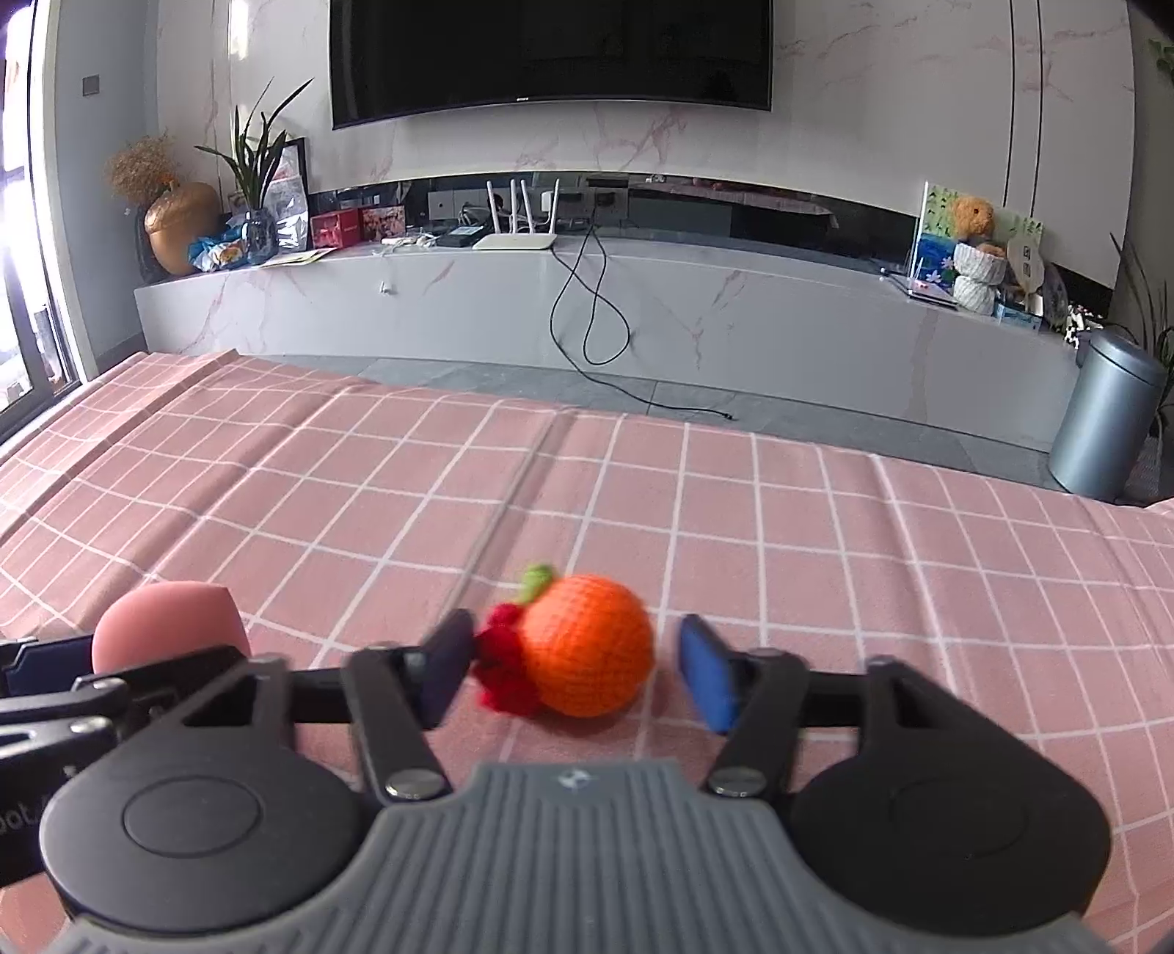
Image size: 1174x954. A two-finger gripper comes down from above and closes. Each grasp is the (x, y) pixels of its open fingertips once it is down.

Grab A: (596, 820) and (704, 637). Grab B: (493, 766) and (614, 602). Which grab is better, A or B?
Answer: B

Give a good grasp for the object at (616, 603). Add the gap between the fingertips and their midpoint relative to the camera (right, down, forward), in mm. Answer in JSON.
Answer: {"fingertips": [[461, 627], [696, 649]], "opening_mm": 78, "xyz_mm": [0, 47, 175]}

